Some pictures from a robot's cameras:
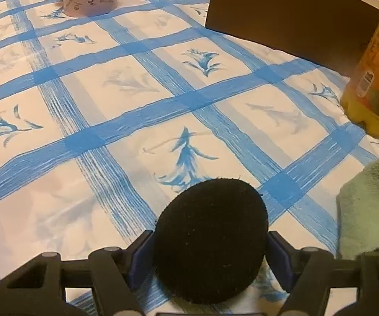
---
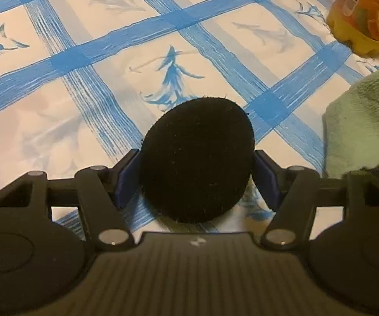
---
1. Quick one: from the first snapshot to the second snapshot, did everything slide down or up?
up
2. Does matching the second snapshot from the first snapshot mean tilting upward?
no
